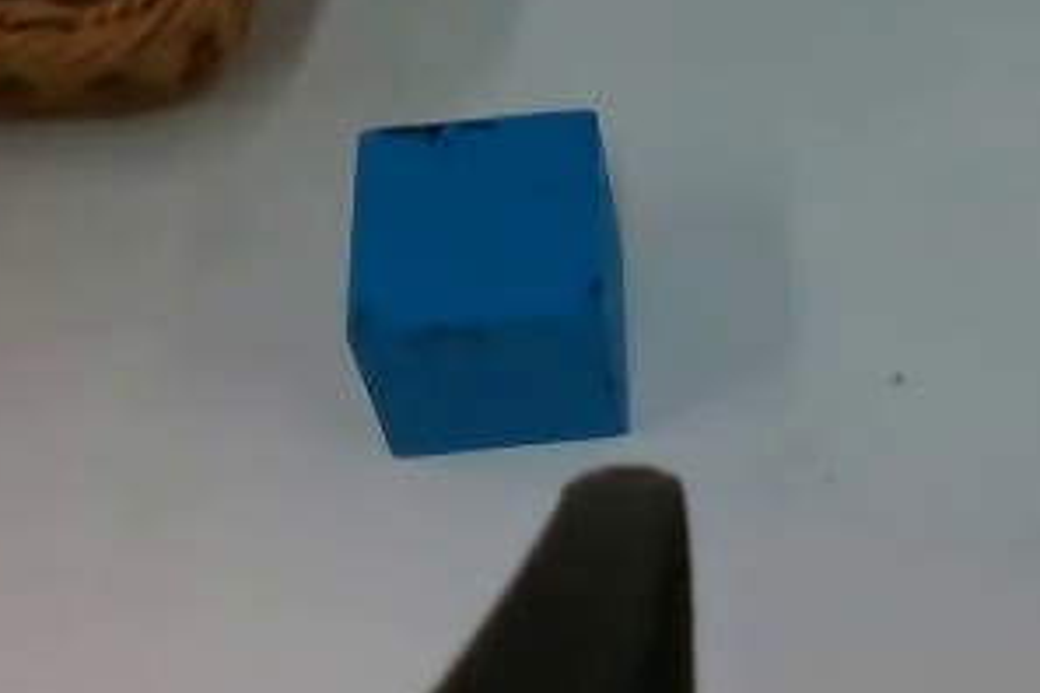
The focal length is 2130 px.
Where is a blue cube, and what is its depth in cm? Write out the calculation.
Location: (484, 239)
Opposite edges: (467, 124), (498, 444)
Size in the image = sqrt((498 - 467)^2 + (444 - 124)^2) = 321 px
Actual size: about 6.5 cm
Depth = focal length * actual size / size in the image = 2130 * 6.5 / 321 = 43.1 cm
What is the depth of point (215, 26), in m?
0.467
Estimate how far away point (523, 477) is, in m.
0.430
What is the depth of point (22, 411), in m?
0.449
